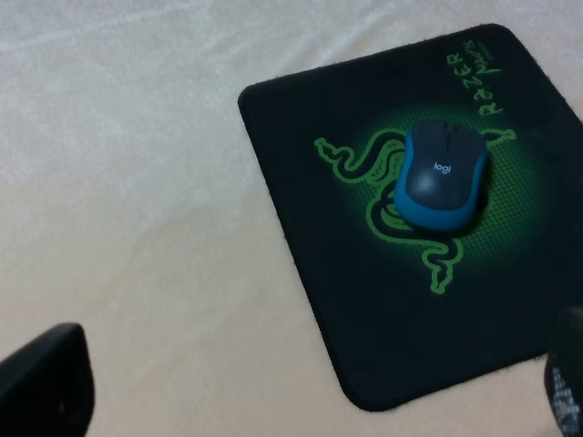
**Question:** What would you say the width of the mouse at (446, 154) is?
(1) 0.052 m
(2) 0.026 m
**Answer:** (1)

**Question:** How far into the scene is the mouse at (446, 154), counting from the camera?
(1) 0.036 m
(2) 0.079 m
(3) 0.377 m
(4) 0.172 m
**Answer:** (3)

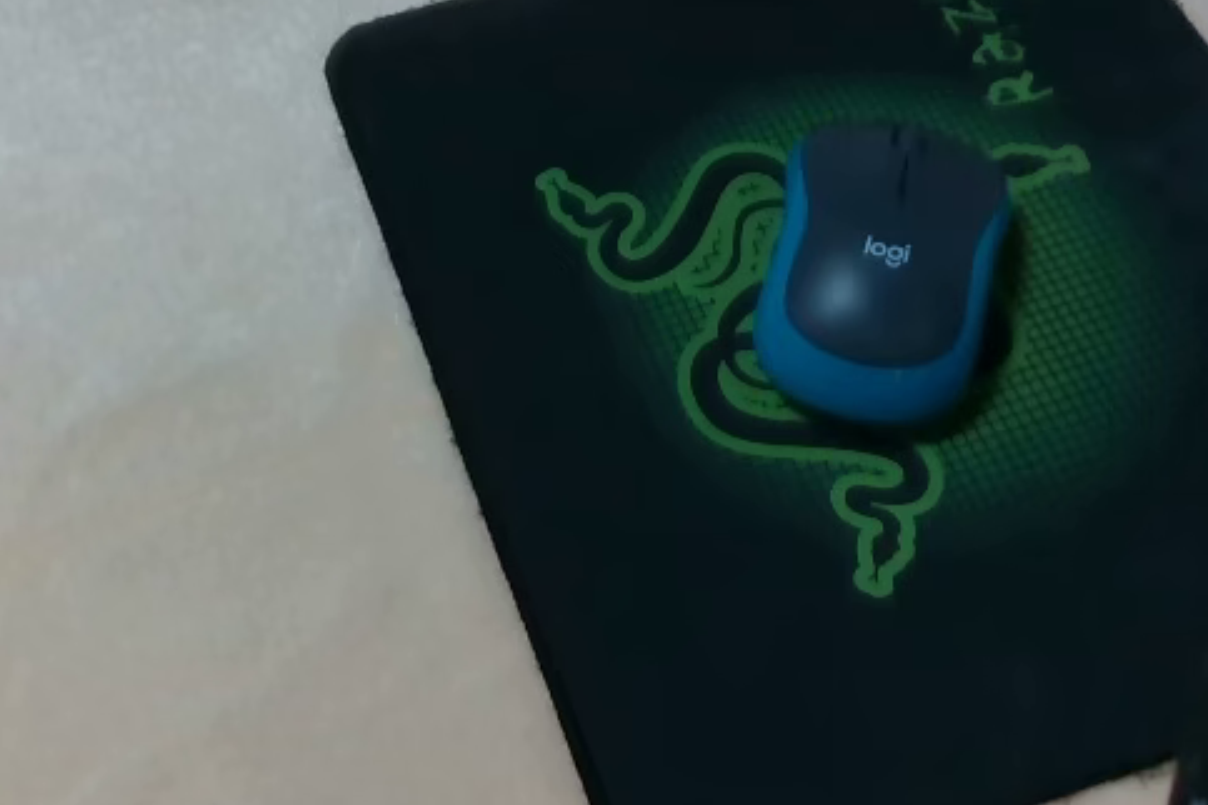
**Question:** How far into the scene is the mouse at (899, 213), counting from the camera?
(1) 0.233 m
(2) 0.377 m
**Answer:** (2)

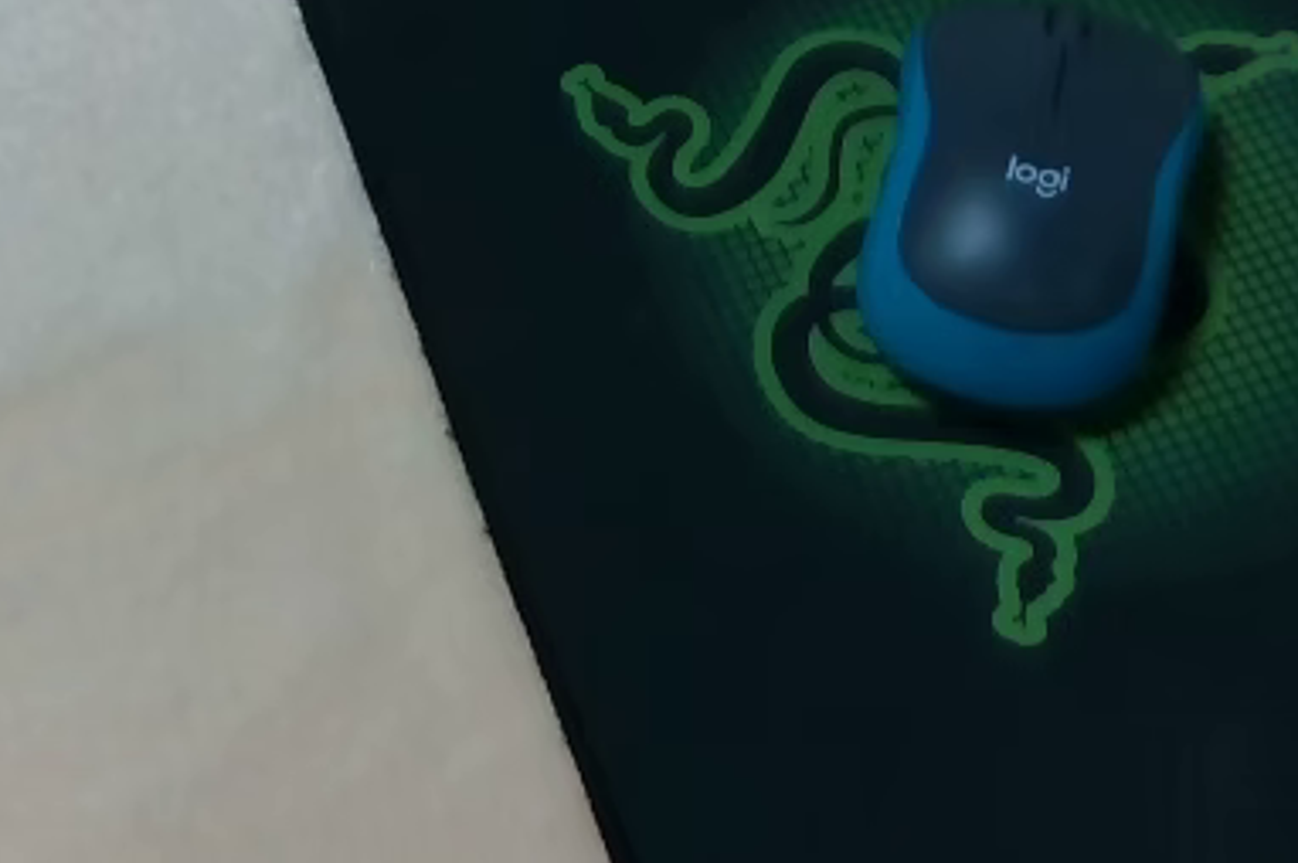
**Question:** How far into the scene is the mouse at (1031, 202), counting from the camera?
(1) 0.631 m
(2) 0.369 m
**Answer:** (2)

